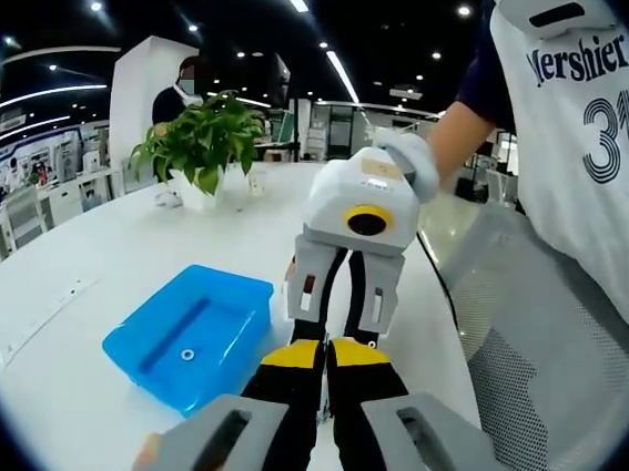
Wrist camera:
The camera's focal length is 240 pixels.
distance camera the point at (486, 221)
It's 30.3 cm away.
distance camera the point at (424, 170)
It's 14.5 cm away.
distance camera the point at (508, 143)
It's 368.6 cm away.
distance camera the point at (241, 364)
It's 19.2 cm away.
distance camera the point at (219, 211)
It's 63.9 cm away.
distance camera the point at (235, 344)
It's 18.0 cm away.
